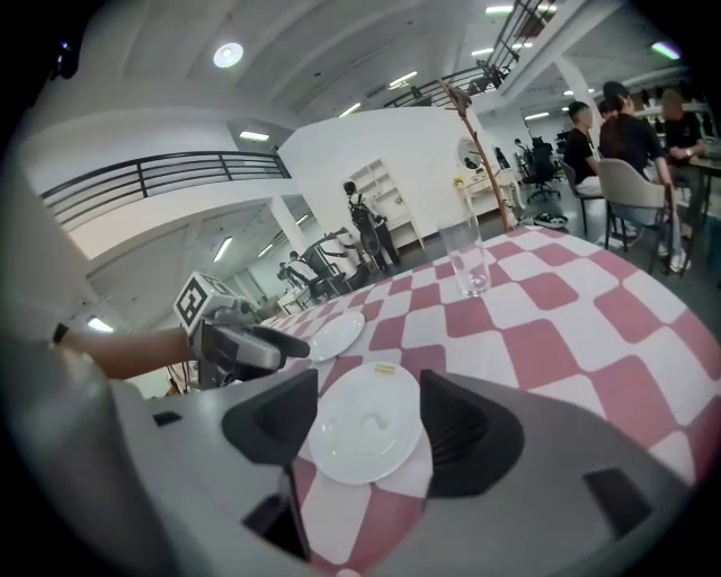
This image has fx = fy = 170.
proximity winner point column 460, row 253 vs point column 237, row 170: Point column 460, row 253.
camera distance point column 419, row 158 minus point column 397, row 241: -0.94 m.
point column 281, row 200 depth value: 3.08 m.
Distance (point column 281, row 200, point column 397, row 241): 2.64 m.
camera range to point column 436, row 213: 3.12 m.
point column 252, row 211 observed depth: 3.30 m.
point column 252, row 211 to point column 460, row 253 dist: 4.50 m.
